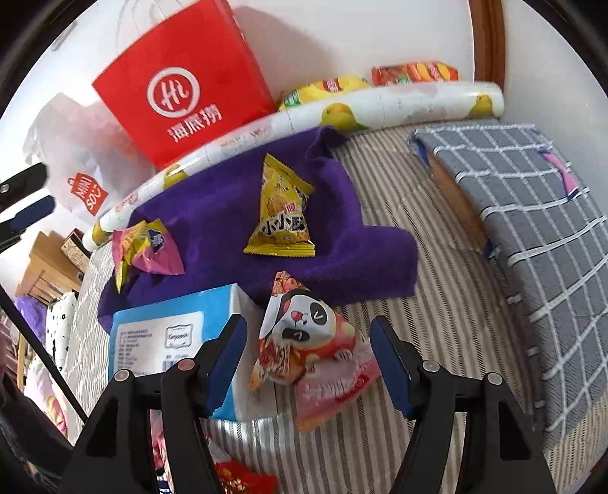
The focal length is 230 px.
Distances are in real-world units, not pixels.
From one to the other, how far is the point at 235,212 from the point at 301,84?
0.970 ft

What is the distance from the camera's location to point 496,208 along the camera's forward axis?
0.140 m

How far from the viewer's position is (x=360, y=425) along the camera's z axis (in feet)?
0.425

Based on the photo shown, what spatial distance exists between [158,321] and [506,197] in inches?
12.00

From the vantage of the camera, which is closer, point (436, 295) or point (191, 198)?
point (436, 295)

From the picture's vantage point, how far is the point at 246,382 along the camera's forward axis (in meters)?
0.122

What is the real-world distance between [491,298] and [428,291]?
58 millimetres

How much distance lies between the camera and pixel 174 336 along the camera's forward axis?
136 millimetres

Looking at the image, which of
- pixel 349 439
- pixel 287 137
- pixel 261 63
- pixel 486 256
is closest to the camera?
pixel 349 439

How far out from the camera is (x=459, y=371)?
0.423ft

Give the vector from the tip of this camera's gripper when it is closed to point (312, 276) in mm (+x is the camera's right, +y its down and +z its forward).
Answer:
(2, -24, 33)

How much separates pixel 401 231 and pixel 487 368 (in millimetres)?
126

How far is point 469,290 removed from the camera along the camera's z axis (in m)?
0.156

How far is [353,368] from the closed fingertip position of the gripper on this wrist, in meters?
0.037

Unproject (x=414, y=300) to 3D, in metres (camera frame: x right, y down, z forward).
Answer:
(0.082, 0.032, 0.167)

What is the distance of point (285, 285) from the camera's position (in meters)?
0.147

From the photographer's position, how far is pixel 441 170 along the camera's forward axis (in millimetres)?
199

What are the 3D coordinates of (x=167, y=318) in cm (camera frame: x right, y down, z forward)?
(-10.3, 4.4, 14.6)

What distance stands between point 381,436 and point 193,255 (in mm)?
261

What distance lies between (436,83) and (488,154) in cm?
15.6

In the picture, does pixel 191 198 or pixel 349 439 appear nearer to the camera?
pixel 349 439

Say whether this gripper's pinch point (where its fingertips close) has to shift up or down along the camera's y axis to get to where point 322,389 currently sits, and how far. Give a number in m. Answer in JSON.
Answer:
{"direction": "down", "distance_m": 0.040}

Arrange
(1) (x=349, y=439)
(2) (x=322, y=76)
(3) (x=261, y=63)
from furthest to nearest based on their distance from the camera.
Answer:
(2) (x=322, y=76)
(3) (x=261, y=63)
(1) (x=349, y=439)

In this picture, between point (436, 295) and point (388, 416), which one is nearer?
point (388, 416)

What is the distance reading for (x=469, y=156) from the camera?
6.97 inches

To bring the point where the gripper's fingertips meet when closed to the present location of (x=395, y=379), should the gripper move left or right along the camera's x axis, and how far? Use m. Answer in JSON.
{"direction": "right", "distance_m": 0.032}

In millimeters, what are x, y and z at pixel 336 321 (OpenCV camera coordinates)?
(15, 35, 126)
